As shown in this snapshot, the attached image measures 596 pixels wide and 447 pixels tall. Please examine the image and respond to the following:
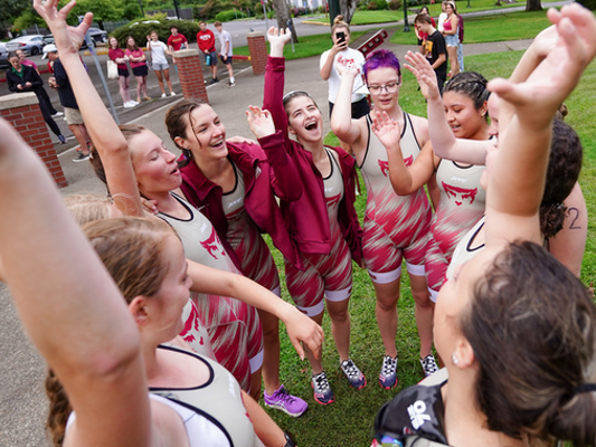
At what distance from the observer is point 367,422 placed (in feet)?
10.3

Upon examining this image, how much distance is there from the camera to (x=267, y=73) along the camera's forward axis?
2.90 metres

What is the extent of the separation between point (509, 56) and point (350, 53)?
9.56 meters

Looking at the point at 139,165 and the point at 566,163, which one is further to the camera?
the point at 139,165

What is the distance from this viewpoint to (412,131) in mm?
3153

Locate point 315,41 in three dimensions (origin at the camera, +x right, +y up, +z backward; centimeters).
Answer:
(101, 1019, -2466)

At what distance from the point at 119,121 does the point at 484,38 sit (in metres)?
16.0

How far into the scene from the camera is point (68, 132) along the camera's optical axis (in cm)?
1116

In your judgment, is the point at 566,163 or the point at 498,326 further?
the point at 566,163

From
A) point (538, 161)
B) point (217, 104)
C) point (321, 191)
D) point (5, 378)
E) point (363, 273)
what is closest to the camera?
point (538, 161)

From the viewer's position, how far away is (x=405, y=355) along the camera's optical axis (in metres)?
3.68

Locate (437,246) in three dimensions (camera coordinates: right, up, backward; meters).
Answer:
(0.96, -0.16, -3.00)

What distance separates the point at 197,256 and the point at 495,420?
5.48 ft

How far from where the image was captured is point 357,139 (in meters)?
3.17

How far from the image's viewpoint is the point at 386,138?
9.02 ft

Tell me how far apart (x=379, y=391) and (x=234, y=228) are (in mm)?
1712

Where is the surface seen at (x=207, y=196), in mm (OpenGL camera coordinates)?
(-560, 170, -2731)

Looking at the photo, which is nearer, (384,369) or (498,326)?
(498,326)

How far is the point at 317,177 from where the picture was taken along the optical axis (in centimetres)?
303

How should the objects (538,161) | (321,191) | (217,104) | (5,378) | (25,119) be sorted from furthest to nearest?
(217,104)
(25,119)
(5,378)
(321,191)
(538,161)

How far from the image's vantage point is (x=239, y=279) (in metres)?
2.03

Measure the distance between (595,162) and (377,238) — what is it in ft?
15.8

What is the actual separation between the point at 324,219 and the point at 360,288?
1.75 m
